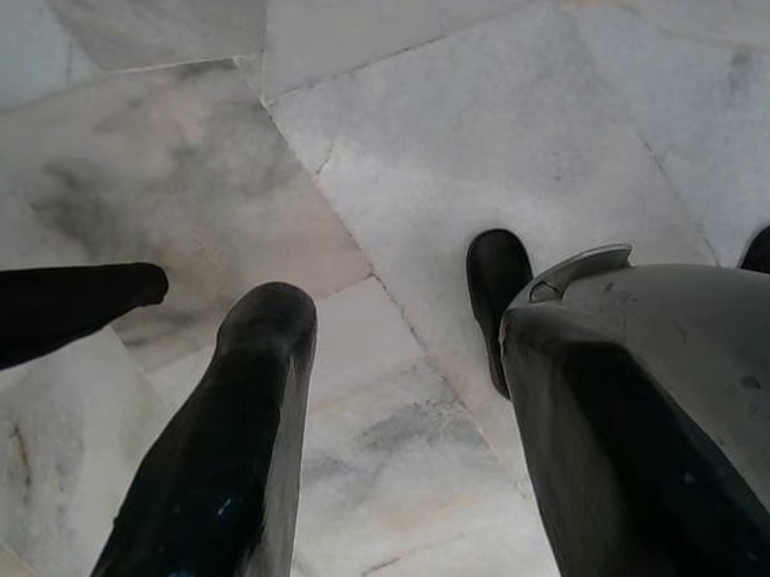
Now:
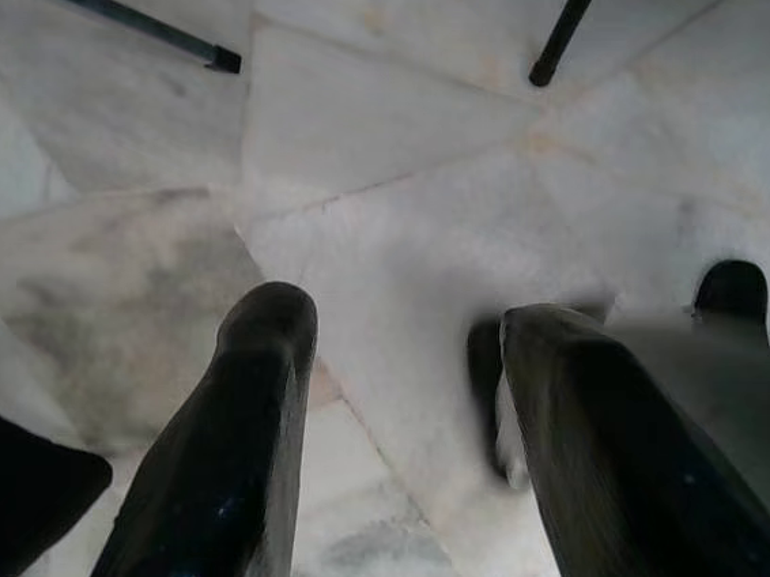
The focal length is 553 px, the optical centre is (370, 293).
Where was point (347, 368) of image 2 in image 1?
[378, 243]
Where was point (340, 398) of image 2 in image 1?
[371, 275]
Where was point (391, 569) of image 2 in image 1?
[425, 452]
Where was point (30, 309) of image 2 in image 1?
[56, 194]
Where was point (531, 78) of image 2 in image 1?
out of view
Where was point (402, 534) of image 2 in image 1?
[436, 417]
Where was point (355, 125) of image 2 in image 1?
out of view
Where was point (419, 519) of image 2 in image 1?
[454, 401]
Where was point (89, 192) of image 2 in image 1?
[111, 70]
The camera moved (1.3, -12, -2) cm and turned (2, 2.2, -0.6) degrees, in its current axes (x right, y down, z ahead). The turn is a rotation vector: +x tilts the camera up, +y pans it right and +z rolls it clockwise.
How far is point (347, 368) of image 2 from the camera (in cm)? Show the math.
Same point in image 1: (378, 243)
Lens distortion: small
Without the rotation = (378, 243) rotated by (-2, -2.2, 0.6) degrees = (357, 262)
Shift in y = 262 - 368 = -106 px
Pixels from centre = 262 - 293 = -31 px
Depth = (focal length × move down - pixels from centre × move ahead) / shift = (553 × (-12) - (-31) × (-2)) / (-106) = (-6636 - 62) / (-106) = -6698 / (-106) = 63.2 cm
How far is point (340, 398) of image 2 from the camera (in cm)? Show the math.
Same point in image 1: (371, 275)
Lens distortion: small
Without the rotation = (371, 275) rotated by (-2, -2.2, 0.6) degrees = (350, 294)
Shift in y = 294 - 398 = -104 px
Pixels from centre = 294 - 293 = 1 px
Depth = (focal length × move down - pixels from centre × move ahead) / shift = (553 × (-12) - 1 × (-2)) / (-104) = (-6636 - (-2)) / (-104) = -6634 / (-104) = 63.8 cm
